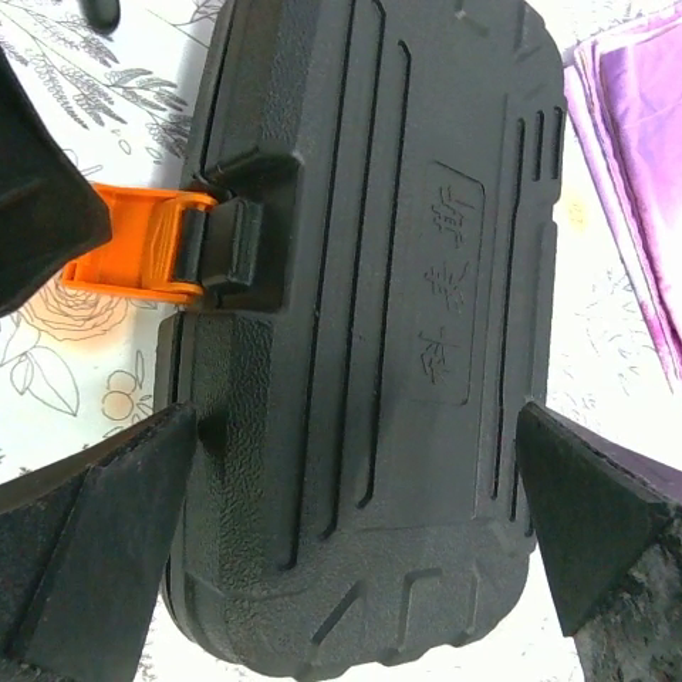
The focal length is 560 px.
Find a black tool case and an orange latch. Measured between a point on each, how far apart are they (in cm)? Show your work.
Black tool case: pixel (360, 358), depth ≈ 15.9 cm
Orange latch: pixel (132, 266), depth ≈ 17.4 cm
Difference in the image plane ≈ 7.7 cm
Depth difference = 17.4 - 15.9 = 1.5 cm
Straight-line distance = √(difference in the image plane² + depth difference²) = √(7.7² + 1.5²) = 7.8 cm
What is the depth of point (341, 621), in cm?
15.3
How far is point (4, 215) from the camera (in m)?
0.134
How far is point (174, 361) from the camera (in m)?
0.163
